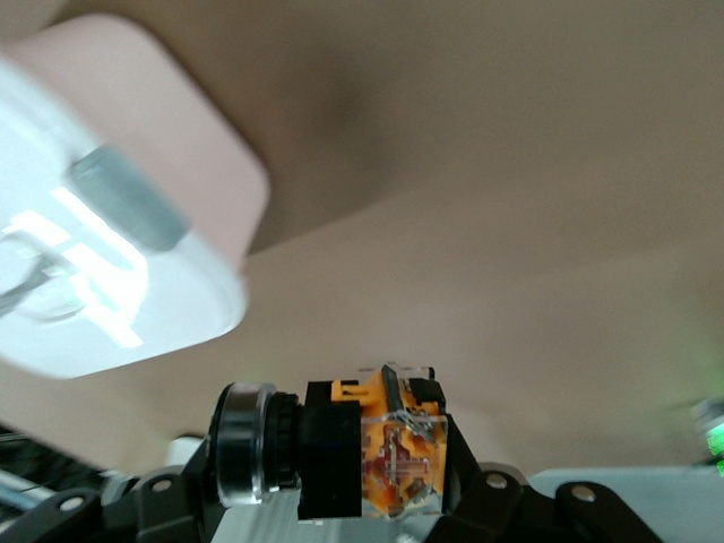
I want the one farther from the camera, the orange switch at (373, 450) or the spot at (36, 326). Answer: The spot at (36, 326) is more distant.
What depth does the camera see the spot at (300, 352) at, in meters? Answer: Somewhere near 0.624 m.
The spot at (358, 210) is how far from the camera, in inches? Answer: It's roughly 16.5 in from the lens.
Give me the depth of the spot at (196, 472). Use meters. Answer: About 0.119 m.
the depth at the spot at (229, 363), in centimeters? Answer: 69.1 cm, roughly.
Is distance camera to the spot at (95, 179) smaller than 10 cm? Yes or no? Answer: no
